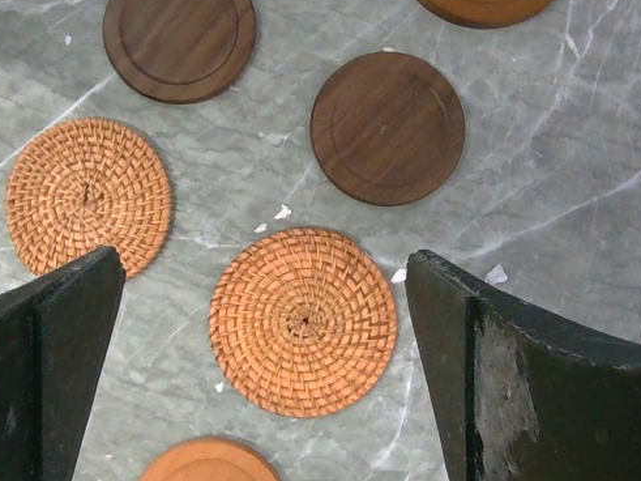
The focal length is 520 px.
Give me the fingertip distance to the dark brown coaster seen at 182,13. Reply in plain English.
=> Around 20.3 centimetres to the dark brown coaster seen at 182,13.
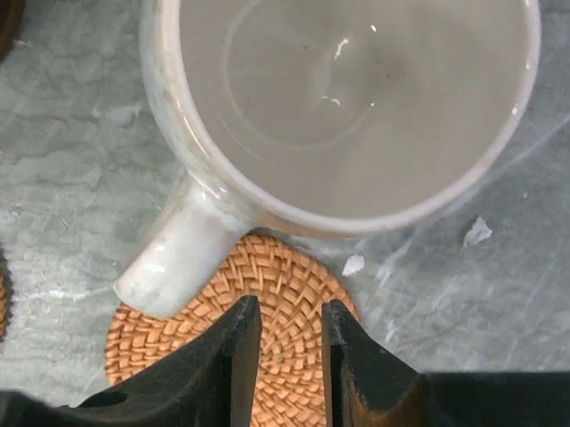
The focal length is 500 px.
Give me the fingertip distance to the woven coaster seen at 290,282. Reply in plain English.
=> Around 5.4 centimetres to the woven coaster seen at 290,282.
